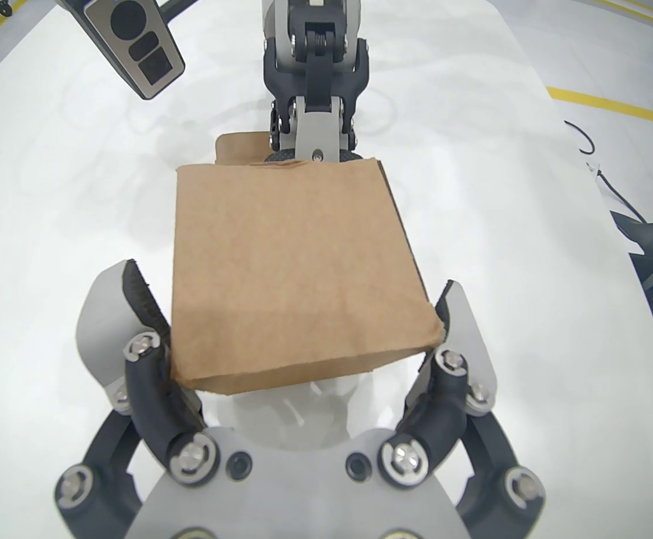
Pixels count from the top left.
- Tell me how far it is between point x=50, y=139 and the carton at x=289, y=266. Use m.
= 0.254
- Distance of point x=290, y=94 from the lens? Use m.
= 0.124
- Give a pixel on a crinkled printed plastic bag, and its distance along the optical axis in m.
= Crinkled printed plastic bag not visible.
- Distance of point x=468, y=319 from the lens? Use m.
= 0.102
